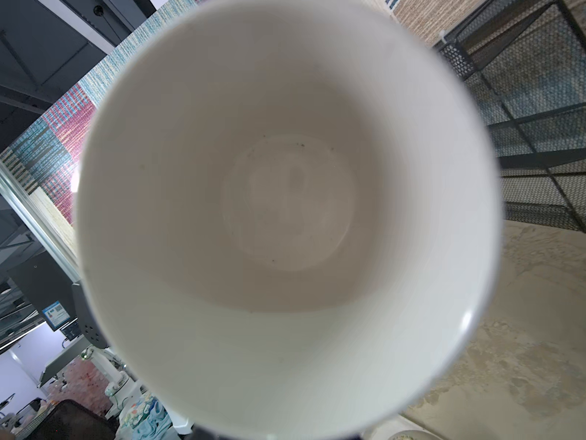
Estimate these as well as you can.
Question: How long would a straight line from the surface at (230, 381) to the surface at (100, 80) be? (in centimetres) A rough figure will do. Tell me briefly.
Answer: Measured point to point, the surface at (230, 381) and the surface at (100, 80) are 89cm apart.

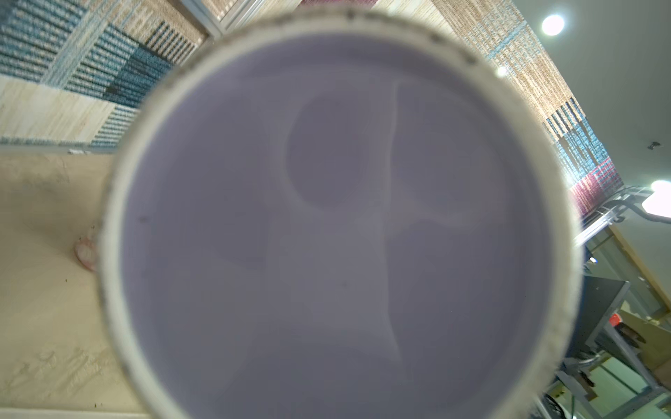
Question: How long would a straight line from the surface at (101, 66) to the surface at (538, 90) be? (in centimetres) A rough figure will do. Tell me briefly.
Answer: Measured point to point, the surface at (101, 66) and the surface at (538, 90) are 98cm apart.

